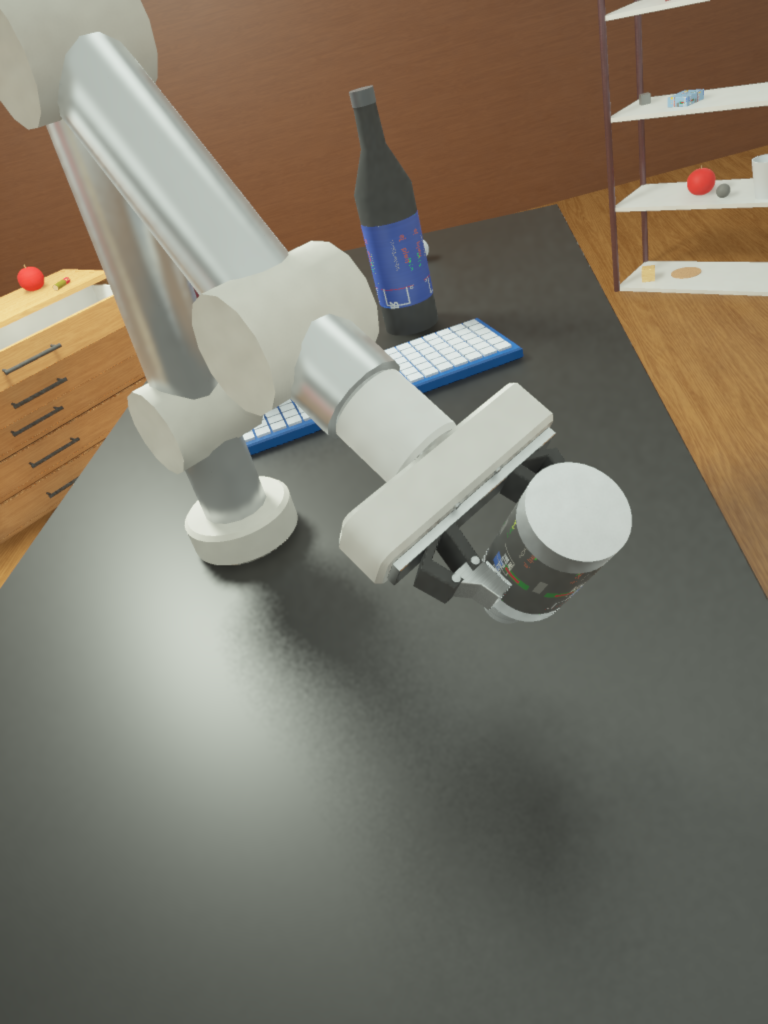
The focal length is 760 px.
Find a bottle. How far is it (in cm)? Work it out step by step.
Location: (391, 226)
Edges: (359, 216), (415, 205)
Size in the image = sqrt((415 - 359)^2 + (216 - 205)^2) = 57 px
Actual size ≈ 7.3 cm
Distance from the camera = focal length * actual size / size in the image = 760 * 7.3 / 57 = 97.3 cm
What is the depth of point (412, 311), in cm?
102.6
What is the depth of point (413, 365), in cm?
92.5
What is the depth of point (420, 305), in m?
1.026
